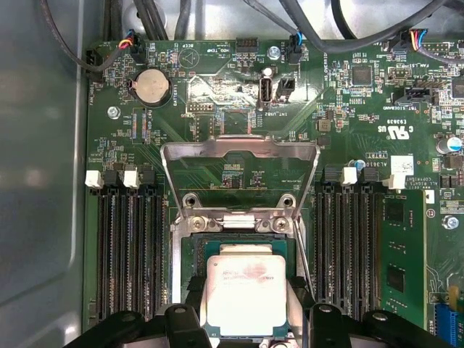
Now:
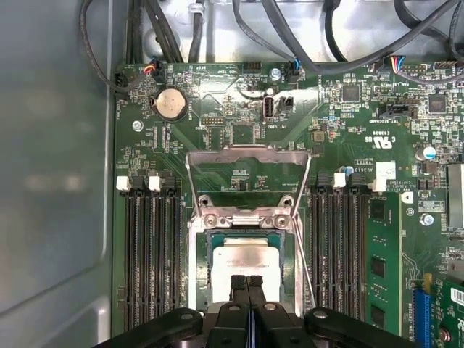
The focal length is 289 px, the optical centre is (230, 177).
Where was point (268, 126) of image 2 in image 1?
[266, 113]
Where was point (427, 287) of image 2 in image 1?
[452, 302]
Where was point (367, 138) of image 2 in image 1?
[380, 128]
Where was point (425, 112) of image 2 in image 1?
[448, 97]
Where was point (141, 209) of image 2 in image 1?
[116, 209]
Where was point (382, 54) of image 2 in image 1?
[399, 29]
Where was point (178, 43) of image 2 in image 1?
[163, 19]
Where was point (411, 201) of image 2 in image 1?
[432, 201]
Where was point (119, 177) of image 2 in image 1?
[88, 172]
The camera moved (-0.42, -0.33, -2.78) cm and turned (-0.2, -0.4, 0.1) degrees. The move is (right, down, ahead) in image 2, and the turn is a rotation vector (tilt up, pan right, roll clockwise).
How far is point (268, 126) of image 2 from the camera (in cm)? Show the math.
Match in image 1: (266, 113)
Lens distortion: small
With the camera's turn undone = (266, 113) rotated by (0.2, 0.4, -0.1) degrees = (268, 112)
Shift in y = 112 − 126 = -14 px
Pixels from centre = 112 − 177 = -65 px
Depth = (focal length × move down − pixels from centre × move ahead) / shift = (289 × (-0.33) − (-65) × (-2.78)) / (-14) = (-95.37 − 180.7) / (-14) = -276.07 / (-14) = 19.7 cm
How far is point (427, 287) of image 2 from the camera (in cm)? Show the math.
Match in image 1: (452, 302)
Lens distortion: small
With the camera's turn undone = (452, 302) rotated by (0.2, 0.4, -0.1) degrees = (455, 301)
Shift in x = 455 − 427 = 28 px
Pixels from centre = 455 − 230 = 225 px
Depth = (focal length × move right − pixels from centre × move ahead) / shift = (289 × (-0.42) − 225 × (-2.78)) / 28 = (-121.38 − (-625.5)) / 28 = 504.12 / 28 = 18.0 cm
